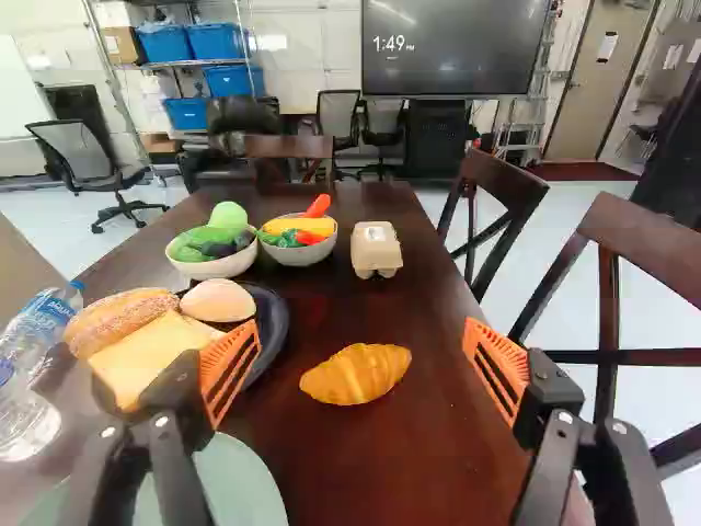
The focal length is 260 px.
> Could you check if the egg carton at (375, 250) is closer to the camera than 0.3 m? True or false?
false
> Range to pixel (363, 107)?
2.930 m.
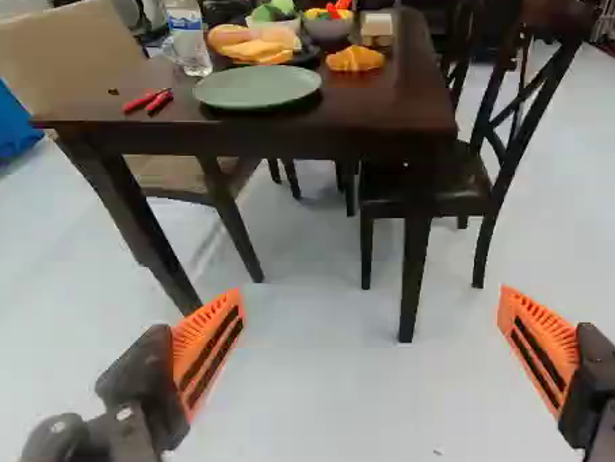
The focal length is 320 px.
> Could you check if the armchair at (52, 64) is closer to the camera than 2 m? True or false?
true
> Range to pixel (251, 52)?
0.804 m.
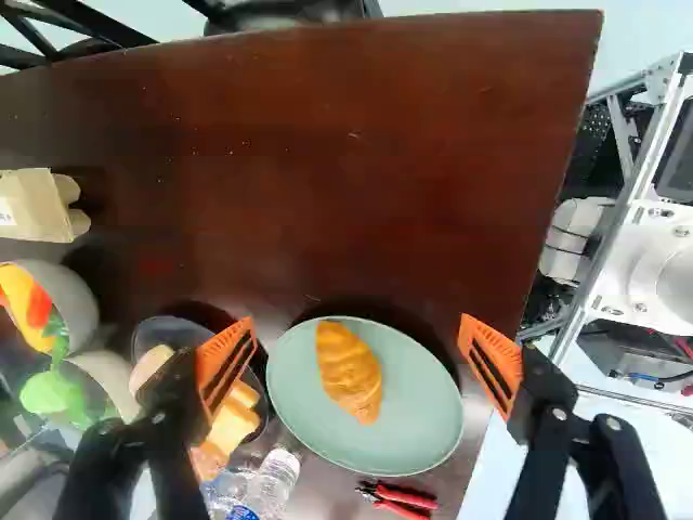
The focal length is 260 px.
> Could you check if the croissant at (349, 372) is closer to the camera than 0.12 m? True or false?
false
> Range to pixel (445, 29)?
0.189 m.
